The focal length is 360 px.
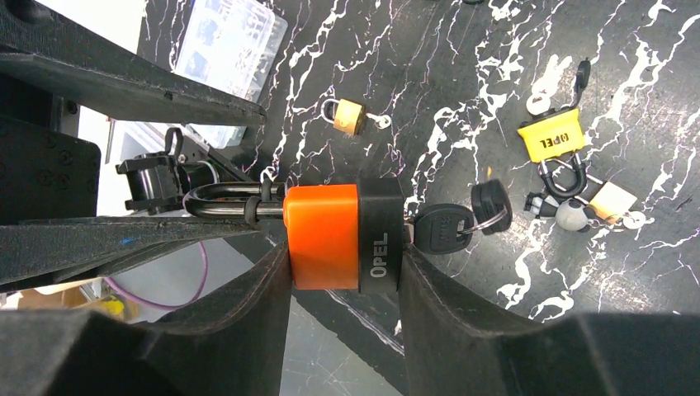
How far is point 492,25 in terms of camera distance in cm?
34.5

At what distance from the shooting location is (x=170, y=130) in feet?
1.85

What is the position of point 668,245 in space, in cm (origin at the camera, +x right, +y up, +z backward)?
(27.1, -3.7, -30.2)

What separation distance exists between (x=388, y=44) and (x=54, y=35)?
34.6cm

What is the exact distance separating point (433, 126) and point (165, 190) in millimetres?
350

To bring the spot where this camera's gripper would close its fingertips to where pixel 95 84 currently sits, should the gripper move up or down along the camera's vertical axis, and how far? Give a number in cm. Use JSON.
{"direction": "up", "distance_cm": 5.9}

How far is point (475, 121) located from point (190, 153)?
1.504 feet

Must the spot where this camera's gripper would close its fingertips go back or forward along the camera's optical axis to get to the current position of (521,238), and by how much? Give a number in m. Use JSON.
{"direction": "forward", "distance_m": 0.212}

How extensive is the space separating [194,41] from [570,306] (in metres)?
0.57

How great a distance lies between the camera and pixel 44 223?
0.367 ft

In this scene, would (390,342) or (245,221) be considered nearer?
(245,221)

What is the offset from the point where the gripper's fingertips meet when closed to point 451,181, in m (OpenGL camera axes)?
(0.111, 0.041, -0.240)

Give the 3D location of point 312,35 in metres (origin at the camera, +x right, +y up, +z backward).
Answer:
(-0.048, 0.210, -0.451)

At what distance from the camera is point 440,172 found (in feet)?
1.29

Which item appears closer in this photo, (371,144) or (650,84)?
(650,84)

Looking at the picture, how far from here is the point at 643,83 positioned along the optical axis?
295mm

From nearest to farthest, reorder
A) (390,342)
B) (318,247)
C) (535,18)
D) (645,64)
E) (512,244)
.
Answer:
(318,247) → (645,64) → (535,18) → (512,244) → (390,342)

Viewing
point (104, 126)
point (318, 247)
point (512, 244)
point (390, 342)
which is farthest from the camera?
point (104, 126)

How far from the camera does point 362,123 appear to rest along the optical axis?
0.43 m

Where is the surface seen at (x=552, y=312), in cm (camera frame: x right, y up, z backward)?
(20.3, -11.1, -35.7)

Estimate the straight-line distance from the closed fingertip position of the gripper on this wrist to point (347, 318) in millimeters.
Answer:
368

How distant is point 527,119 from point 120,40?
2.287 ft

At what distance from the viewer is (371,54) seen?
1.358 feet

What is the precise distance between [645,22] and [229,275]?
2.006 ft

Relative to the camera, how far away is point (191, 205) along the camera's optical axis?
5.46 inches

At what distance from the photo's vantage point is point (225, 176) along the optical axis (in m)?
0.56

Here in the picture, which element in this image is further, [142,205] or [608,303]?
[142,205]
